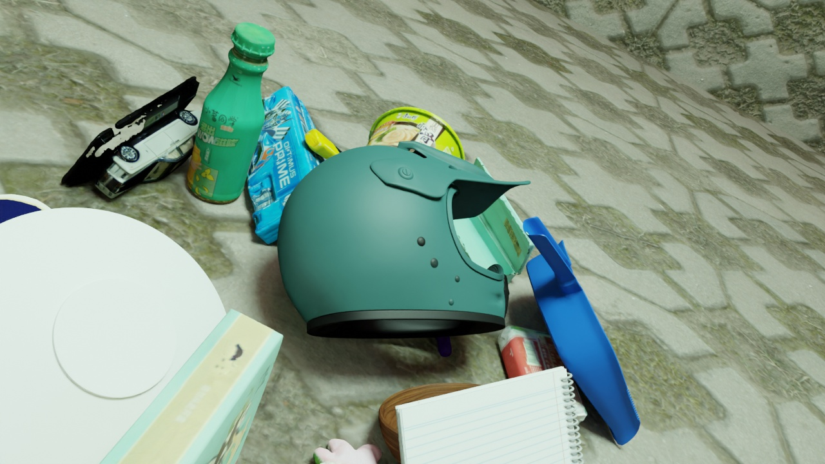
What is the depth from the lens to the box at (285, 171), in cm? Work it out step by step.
Edge pixels: (295, 94), (265, 243)
Physical size across the line of sight ≈ 20.2 cm
Size in the image = √((295 - 265)² + (243 - 94)²) = 152 px
Focal length ≈ 590 px
Distance from the camera = focal length × physical size / size in the image = 590 × 20.2 / 152 = 78.4 cm
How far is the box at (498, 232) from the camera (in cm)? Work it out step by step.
Edge pixels: (478, 215), (511, 280)
Physical size across the line of sight ≈ 10.5 cm
Size in the image = √((511 - 478)² + (280 - 215)²) = 73 px
Distance from the camera = focal length × physical size / size in the image = 590 × 10.5 / 73 = 84.9 cm
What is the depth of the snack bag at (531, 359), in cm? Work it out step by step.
Edge pixels: (505, 328), (582, 421)
Physical size across the line of sight ≈ 14.1 cm
Size in the image = √((582 - 505)² + (421 - 328)²) = 121 px
Distance from the camera = focal length × physical size / size in the image = 590 × 14.1 / 121 = 68.8 cm
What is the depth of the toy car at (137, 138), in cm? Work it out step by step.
Edge pixels: (62, 177), (193, 97)
Physical size across the line of sight ≈ 17.9 cm
Size in the image = √((193 - 62)² + (177 - 97)²) = 153 px
Distance from the camera = focal length × physical size / size in the image = 590 × 17.9 / 153 = 69.0 cm
